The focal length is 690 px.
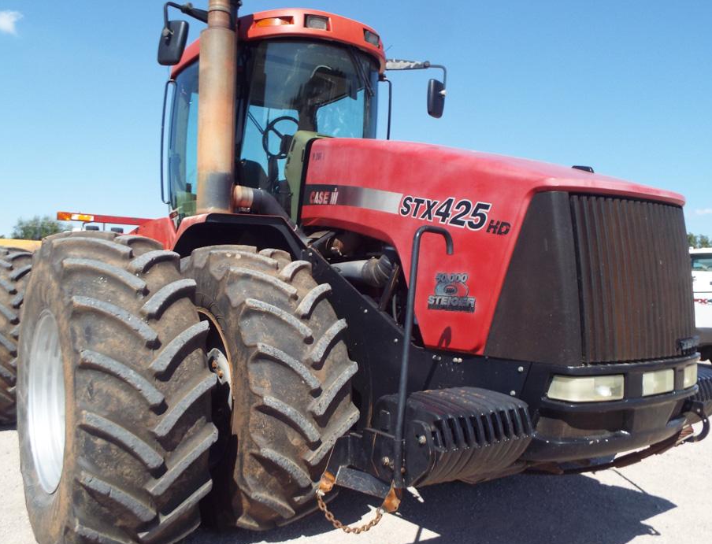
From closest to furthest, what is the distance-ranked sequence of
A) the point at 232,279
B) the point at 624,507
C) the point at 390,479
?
the point at 390,479 → the point at 232,279 → the point at 624,507

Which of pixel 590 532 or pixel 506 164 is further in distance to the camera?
pixel 590 532

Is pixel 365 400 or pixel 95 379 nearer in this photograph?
pixel 95 379

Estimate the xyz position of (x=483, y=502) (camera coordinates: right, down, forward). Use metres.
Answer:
(0.74, 1.33, 3.99)

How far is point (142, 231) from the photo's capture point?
502 centimetres

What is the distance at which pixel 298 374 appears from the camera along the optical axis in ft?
9.39

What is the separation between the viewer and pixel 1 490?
3925mm

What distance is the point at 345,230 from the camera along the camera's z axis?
3669 millimetres

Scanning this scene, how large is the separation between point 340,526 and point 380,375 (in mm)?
733

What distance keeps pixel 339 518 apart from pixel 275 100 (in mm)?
2412

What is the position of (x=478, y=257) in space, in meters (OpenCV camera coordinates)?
(0.50, -0.06, 2.84)

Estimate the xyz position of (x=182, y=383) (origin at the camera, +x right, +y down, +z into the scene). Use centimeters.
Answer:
(-69, 44, 273)

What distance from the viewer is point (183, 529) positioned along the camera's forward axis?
2.78 meters

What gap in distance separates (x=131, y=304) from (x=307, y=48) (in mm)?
2107

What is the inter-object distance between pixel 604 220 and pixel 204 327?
1.69 m

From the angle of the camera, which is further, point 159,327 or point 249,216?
point 249,216

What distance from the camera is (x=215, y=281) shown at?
320 cm

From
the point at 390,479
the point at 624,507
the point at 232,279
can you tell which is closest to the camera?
the point at 390,479

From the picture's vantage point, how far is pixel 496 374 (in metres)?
2.78

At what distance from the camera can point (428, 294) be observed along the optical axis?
3.02 m

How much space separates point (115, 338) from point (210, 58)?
6.21 feet

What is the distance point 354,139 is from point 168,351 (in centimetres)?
158

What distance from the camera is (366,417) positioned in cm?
323
